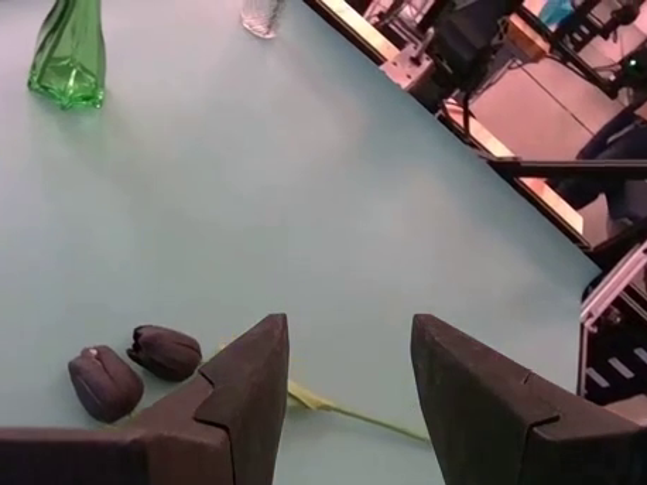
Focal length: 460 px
L/R of the green vase w.r.t. gripper = left
forward gap from the fingertips along the gripper's pointing direction to the green vase = 12.2 inches
wrist cam up-down from the gripper's centerline to the green vase = 2.7 inches up
